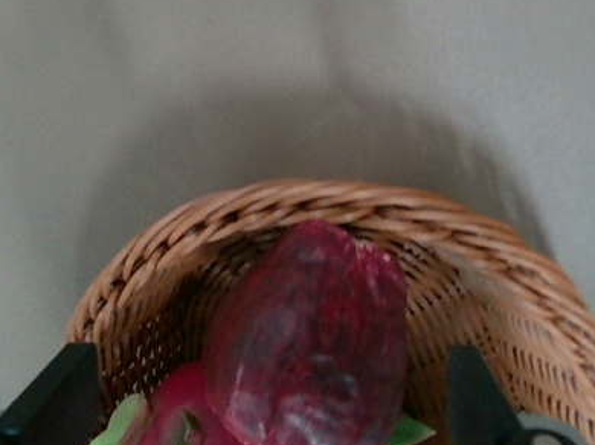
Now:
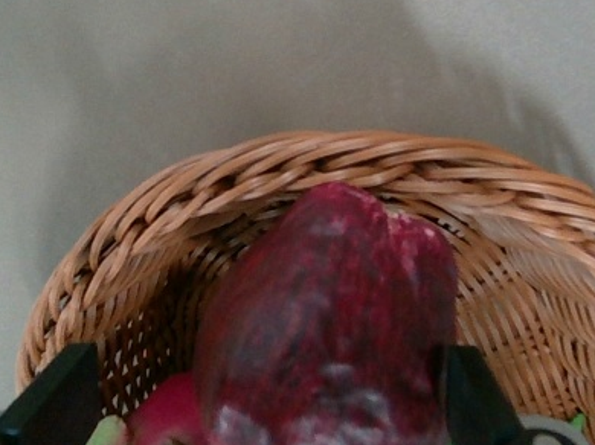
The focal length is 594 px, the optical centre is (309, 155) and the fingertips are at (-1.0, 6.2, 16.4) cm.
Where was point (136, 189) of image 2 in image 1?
[161, 220]
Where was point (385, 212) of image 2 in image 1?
[354, 243]
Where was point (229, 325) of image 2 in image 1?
[238, 329]
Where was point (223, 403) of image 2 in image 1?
[234, 385]
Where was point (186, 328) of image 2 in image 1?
[195, 328]
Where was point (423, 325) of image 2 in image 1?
[382, 326]
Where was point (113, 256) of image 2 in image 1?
[142, 271]
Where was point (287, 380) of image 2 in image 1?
[286, 367]
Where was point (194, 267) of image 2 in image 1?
[202, 278]
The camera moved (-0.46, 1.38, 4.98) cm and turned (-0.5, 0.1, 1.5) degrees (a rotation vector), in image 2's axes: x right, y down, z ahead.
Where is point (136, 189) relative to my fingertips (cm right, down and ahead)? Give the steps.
Match in image 1: (161, 220)
Lens distortion: small
With the camera's turn undone = (161, 220) rotated by (0.5, -0.1, -1.5) degrees = (162, 219)
Shift in y = 219 - 189 = 30 px
Pixels from centre = 219 - 155 = 64 px
Depth = (focal length * move down - pixels from centre * move ahead) / shift = (594 * 1.38 - 64 * 4.98) / 30 = (819.72 - 318.72) / 30 = 501 / 30 = 16.7 cm
Right of the camera = (x - centre x) * depth / focal length = (136 - 309) * 16.7 / 594 = -4.9 cm
Down from the camera = (y - centre y) * depth / focal length = (189 - 155) * 16.7 / 594 = 1.0 cm
Offset = (right, down, depth) - fingertips = (-4.9, 1.0, 16.7) - (-1.0, 6.2, 16.4) = (-3.9, -5.2, 0.3) cm
Between the fingers? no
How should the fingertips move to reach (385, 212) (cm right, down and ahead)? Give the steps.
Match in image 1: (354, 243)
Lens distortion: small
With the camera's turn undone = (354, 243) rotated by (0.5, -0.1, -1.5) degrees = (355, 237)
Shift in x = 355 - 385 = -30 px
Pixels from centre = 355 - 309 = 46 px
Depth = (focal length * move right - pixels from centre * move ahead) / shift = (594 * (-0.46) - 46 * 4.98) / (-30) = (-273.24 - 229.08) / (-30) = -502.32 / (-30) = 16.7 cm
Right of the camera = (x - centre x) * depth / focal length = (385 - 309) * 16.7 / 594 = 2.1 cm
Down from the camera = (y - centre y) * depth / focal length = (212 - 155) * 16.7 / 594 = 1.6 cm
Offset = (right, down, depth) - fingertips = (2.1, 1.6, 16.7) - (-1.0, 6.2, 16.4) = (3.1, -4.6, 0.3) cm
Between the fingers? no
